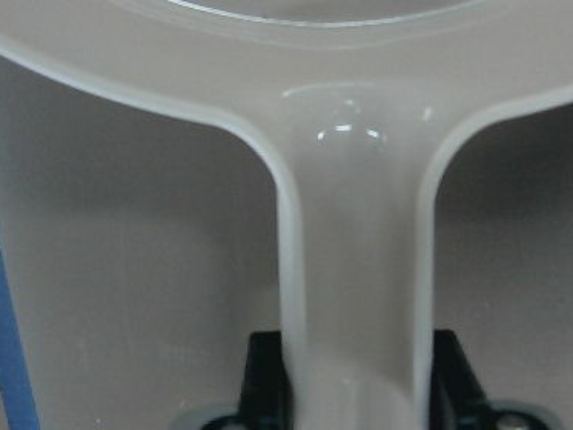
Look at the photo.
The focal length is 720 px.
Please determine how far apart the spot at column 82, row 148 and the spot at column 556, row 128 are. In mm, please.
approx 136mm
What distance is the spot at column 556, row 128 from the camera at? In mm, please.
It's 204mm away.
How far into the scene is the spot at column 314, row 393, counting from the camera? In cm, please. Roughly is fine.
15cm or so.
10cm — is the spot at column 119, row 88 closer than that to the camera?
No
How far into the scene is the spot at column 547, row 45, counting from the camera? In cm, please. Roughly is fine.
Roughly 16cm from the viewpoint.
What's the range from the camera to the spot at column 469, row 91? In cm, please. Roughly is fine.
15cm from the camera.
